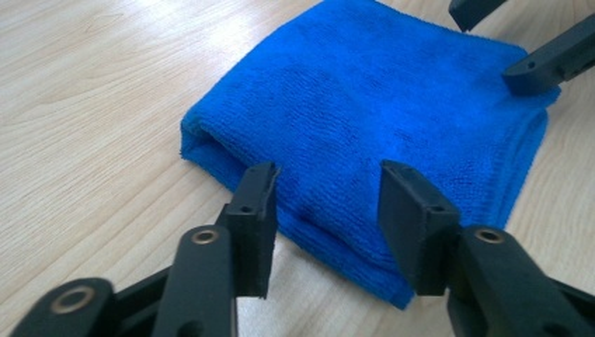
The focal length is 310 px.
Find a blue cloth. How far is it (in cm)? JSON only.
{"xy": [366, 87], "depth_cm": 16.2}
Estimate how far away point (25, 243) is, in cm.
14.0
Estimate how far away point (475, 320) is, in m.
0.061
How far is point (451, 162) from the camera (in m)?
0.127
